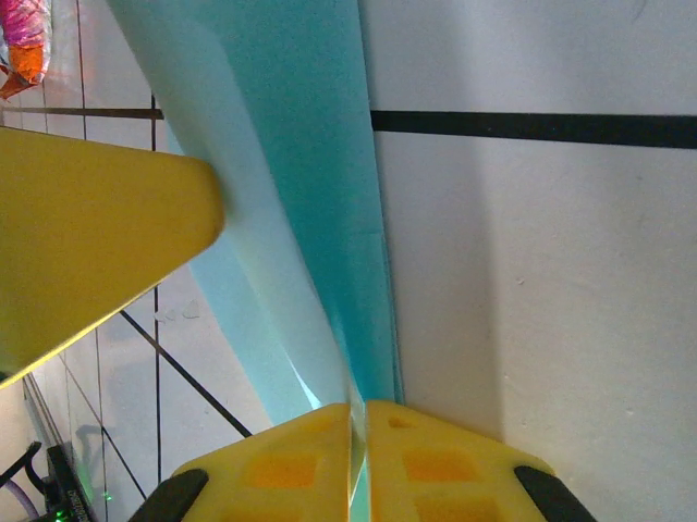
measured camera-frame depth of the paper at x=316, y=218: 97mm.
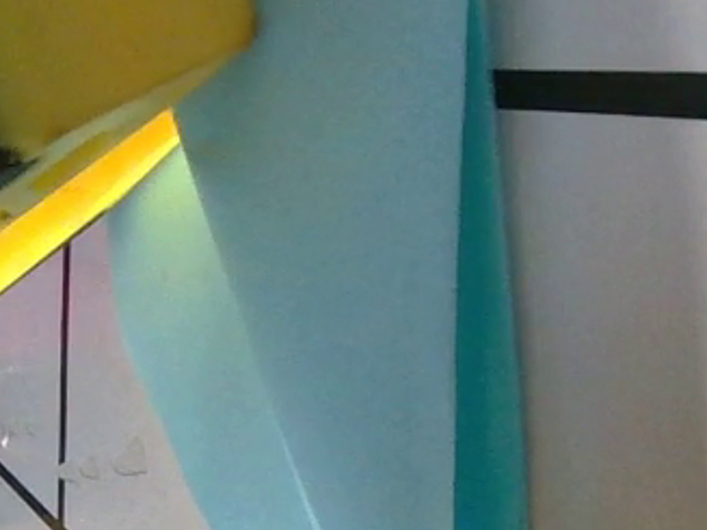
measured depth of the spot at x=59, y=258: 193mm.
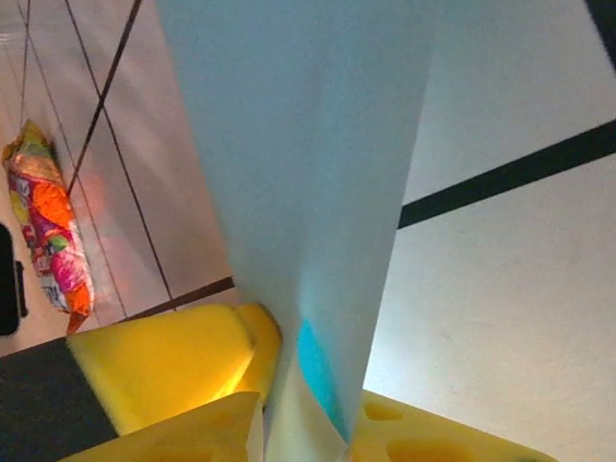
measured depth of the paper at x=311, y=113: 107mm.
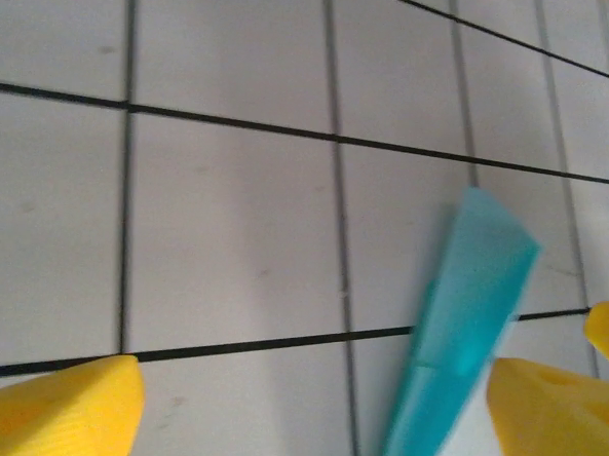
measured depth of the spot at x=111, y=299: 152mm.
